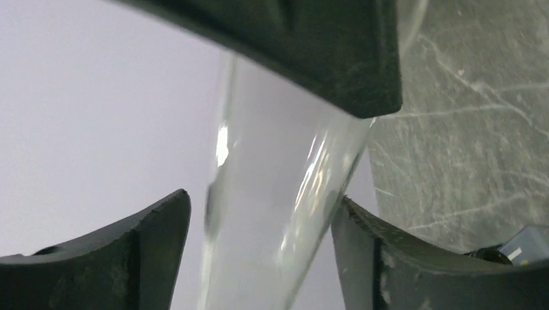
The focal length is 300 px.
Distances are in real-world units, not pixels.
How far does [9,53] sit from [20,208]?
0.895ft

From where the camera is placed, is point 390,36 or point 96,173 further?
point 96,173

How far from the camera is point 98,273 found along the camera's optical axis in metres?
0.07

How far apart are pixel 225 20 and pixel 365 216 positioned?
3.13 inches

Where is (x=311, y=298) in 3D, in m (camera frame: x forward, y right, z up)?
(0.568, 0.070, -0.272)

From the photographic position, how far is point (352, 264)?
112mm

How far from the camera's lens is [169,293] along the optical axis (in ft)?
0.39

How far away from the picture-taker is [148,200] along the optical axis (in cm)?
53.6

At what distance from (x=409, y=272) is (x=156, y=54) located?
61.7 centimetres

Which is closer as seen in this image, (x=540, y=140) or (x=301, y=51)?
(x=301, y=51)

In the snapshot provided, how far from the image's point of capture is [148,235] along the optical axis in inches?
3.84

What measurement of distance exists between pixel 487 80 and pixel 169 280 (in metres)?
0.42

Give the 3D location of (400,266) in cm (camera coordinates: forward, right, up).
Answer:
(7.2, 3.0, -2.7)

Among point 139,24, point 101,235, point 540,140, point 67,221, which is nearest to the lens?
point 101,235

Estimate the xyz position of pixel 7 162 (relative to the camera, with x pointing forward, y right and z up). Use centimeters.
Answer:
(50.1, -44.8, -1.2)

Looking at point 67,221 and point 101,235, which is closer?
point 101,235

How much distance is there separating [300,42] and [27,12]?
0.70 meters

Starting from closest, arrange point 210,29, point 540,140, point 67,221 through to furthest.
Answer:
point 210,29
point 540,140
point 67,221

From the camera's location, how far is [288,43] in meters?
0.07

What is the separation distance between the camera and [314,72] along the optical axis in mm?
73

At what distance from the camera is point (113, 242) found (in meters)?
0.08

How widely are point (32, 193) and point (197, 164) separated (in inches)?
10.84

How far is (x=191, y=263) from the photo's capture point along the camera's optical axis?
53.4 centimetres
